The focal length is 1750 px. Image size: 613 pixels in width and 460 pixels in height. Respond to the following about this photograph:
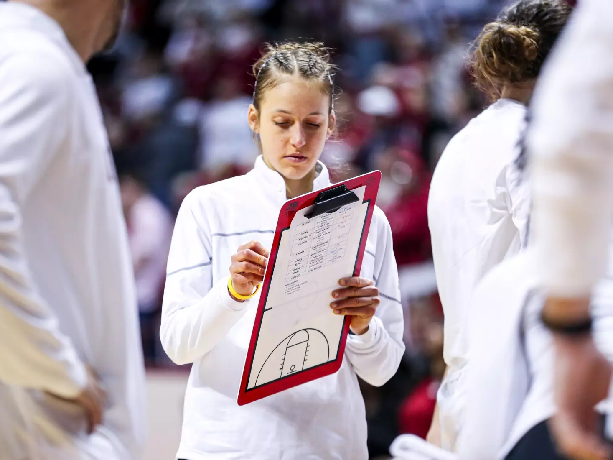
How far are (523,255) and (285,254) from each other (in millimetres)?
1147

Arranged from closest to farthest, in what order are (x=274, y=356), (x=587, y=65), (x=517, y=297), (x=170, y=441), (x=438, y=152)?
(x=587, y=65)
(x=517, y=297)
(x=274, y=356)
(x=170, y=441)
(x=438, y=152)

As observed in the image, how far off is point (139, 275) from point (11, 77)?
11.9m

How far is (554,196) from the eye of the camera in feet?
7.40

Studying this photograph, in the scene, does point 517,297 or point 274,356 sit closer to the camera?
point 517,297

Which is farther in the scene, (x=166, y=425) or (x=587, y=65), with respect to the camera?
(x=166, y=425)

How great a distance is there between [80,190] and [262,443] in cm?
135

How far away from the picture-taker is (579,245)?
7.43 feet

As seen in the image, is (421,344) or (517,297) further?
(421,344)

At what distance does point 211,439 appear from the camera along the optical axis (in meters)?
4.10

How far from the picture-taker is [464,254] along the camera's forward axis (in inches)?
182

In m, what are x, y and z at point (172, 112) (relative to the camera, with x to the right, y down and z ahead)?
(-1.36, -1.19, 17.77)

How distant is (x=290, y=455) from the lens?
4.07 m

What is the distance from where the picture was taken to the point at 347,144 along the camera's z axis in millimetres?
14097

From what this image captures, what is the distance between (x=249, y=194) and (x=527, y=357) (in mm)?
1879

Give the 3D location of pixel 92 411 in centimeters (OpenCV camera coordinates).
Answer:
(-35, 30, 285)

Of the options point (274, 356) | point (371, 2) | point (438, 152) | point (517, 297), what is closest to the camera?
point (517, 297)

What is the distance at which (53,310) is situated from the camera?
2.88m

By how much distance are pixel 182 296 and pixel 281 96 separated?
23.8 inches

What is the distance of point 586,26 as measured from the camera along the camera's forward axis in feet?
7.46

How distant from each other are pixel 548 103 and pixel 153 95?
16.2 metres

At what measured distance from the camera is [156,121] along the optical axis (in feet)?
58.1

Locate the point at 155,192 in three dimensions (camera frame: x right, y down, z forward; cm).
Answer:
(-137, -34, 1590)
